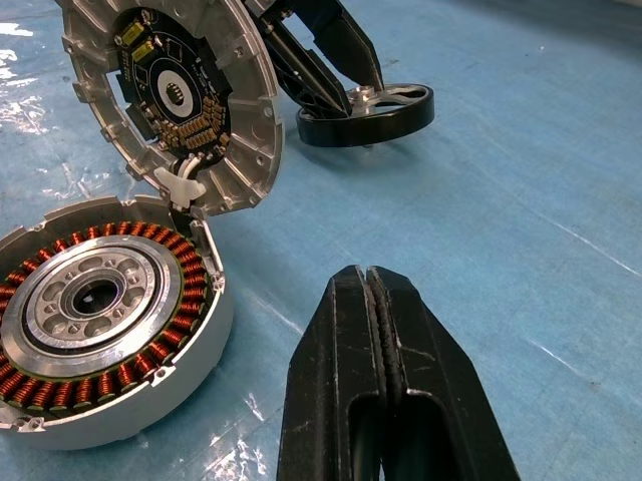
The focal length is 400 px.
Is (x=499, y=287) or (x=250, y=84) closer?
(x=250, y=84)

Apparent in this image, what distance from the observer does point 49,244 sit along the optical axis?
162 millimetres

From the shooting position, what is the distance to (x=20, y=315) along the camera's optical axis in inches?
5.40

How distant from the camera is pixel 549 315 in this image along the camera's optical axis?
176mm

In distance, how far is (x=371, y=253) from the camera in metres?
0.198

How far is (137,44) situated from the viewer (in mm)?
134

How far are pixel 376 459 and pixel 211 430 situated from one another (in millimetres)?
95

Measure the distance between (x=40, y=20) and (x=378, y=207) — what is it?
0.409m

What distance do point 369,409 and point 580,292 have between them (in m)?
0.170

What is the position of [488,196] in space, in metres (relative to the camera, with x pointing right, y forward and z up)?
(0.099, 0.230, 0.028)

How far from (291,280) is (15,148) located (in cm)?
20.5

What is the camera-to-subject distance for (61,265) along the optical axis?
0.498 ft

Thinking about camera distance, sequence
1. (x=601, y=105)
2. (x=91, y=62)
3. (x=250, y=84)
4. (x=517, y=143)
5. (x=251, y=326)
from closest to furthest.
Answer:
1. (x=250, y=84)
2. (x=91, y=62)
3. (x=251, y=326)
4. (x=517, y=143)
5. (x=601, y=105)

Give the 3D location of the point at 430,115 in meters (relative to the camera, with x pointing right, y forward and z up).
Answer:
(0.066, 0.229, 0.075)

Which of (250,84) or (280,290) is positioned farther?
(280,290)

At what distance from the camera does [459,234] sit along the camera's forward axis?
8.22 inches

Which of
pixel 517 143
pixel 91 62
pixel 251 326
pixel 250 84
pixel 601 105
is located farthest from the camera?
pixel 601 105

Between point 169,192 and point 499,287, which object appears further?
point 499,287

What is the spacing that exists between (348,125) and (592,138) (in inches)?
7.18

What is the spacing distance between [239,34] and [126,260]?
0.092m

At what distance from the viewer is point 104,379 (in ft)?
0.405

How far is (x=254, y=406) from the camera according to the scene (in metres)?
0.146

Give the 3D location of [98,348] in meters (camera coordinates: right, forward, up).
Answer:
(-0.071, 0.129, -0.034)
